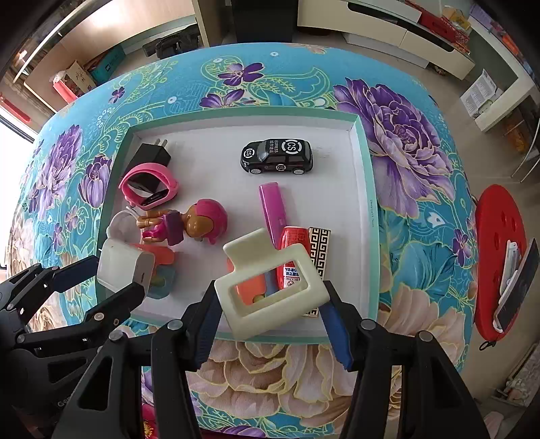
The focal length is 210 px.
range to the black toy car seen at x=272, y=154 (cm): 18.3
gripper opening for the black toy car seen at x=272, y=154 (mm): 32
